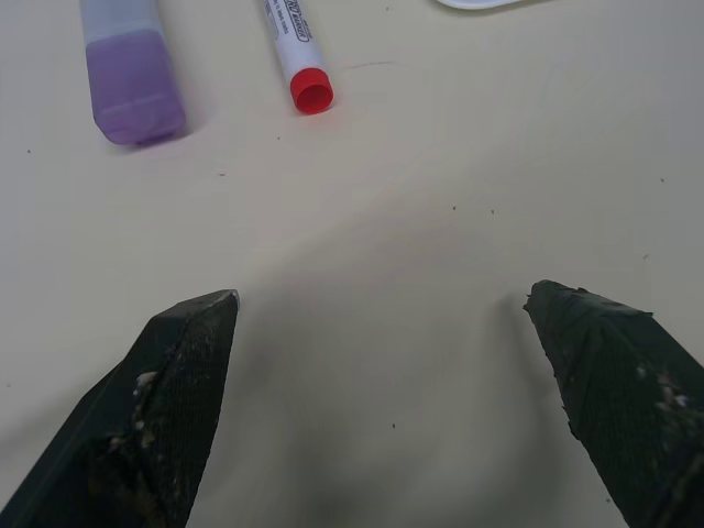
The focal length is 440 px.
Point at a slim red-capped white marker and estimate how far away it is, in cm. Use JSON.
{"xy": [306, 77], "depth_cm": 14.6}
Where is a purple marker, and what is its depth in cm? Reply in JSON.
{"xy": [138, 107], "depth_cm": 13.5}
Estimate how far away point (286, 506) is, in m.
0.100
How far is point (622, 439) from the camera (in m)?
0.069
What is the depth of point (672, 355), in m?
0.065
